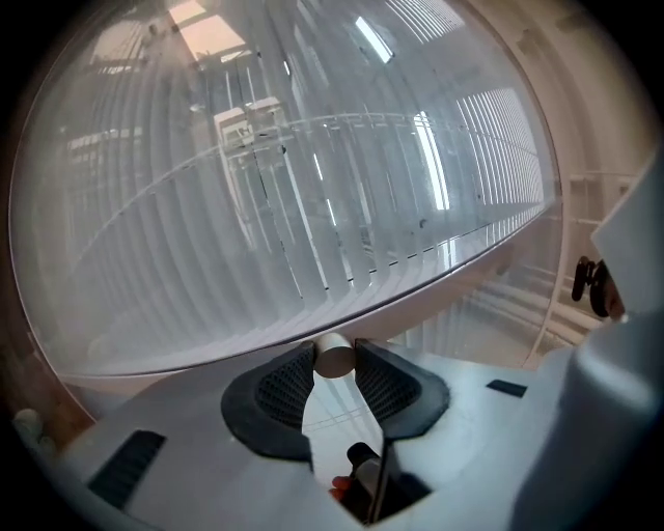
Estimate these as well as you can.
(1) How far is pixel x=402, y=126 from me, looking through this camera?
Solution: About 4.5 in.
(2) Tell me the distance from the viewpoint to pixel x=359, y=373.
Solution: Maybe 3.6 in.
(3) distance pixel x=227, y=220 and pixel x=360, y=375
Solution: ~5.7 in
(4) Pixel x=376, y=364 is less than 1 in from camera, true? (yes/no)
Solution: no
